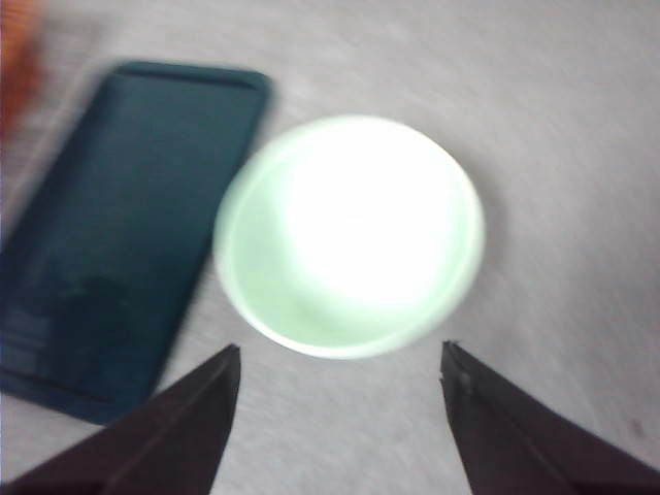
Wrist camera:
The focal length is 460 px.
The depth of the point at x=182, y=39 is 40.2 cm.
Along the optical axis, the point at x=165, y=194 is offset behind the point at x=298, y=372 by 6.0 cm.
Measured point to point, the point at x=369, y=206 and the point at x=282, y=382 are 12.4 cm apart.
